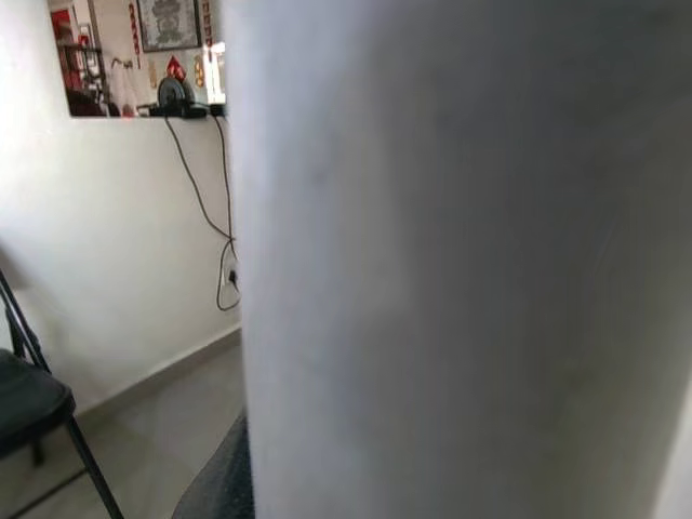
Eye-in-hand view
> For this photo, is the spot at column 14, row 47 or the spot at column 535, row 156 closer to the camera?
the spot at column 535, row 156
> Distance of the leg at column 465, row 261 from camera < 2in?
no
> Is the camera more than 1.2in away from the spot at column 366, row 309?
yes
> Along the viewing direction, how far away is the spot at column 624, row 309? A rough figure will do.
3in
> Tell me if the spot at column 416, row 217 is nearer to the camera than 1in.
no
> Distance, the spot at column 366, row 309 to the spot at column 619, row 394? A rough figure will do.
2in
> What's the distance to the spot at column 619, row 394 from the camera position? A rough figure will do.
3in
> Length of the straight line joining the leg at column 465, row 261 and the spot at column 624, row 309? A rough figure will do.
1in
